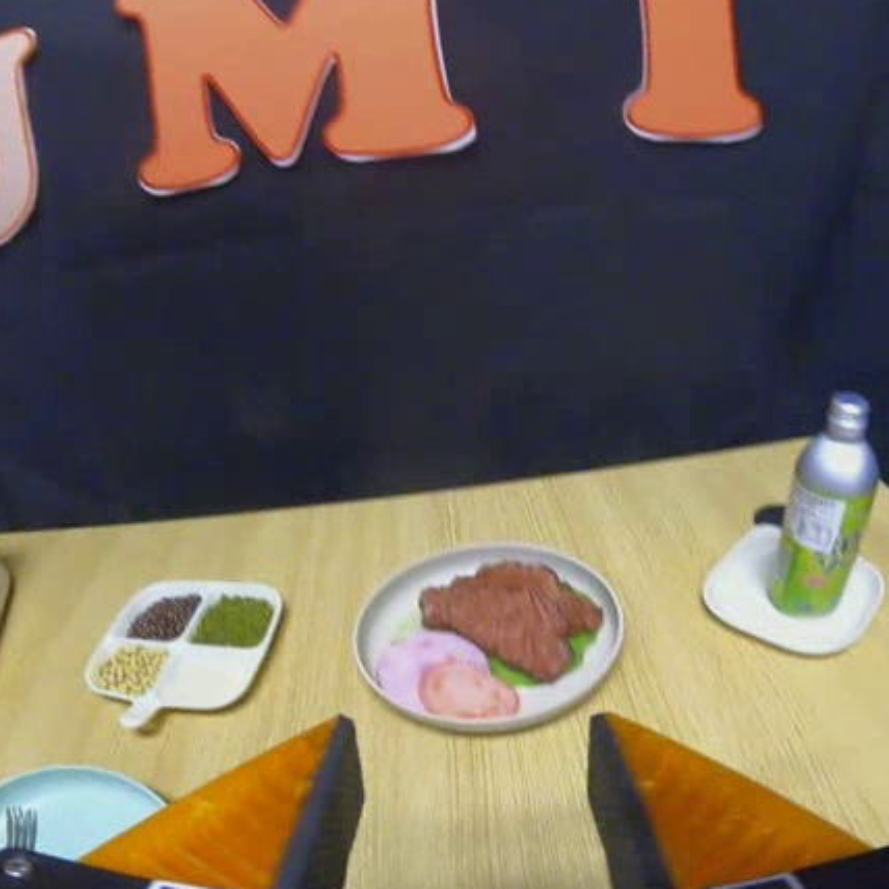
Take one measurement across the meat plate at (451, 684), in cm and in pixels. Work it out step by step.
Actual span ~ 21.5 cm
Edges: (355, 651), (624, 624)
Apparent span = sqrt((624 - 355)**2 + (651 - 624)**2) = 270 px
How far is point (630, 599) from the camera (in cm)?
56.6
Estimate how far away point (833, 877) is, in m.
0.062
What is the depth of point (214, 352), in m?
0.751
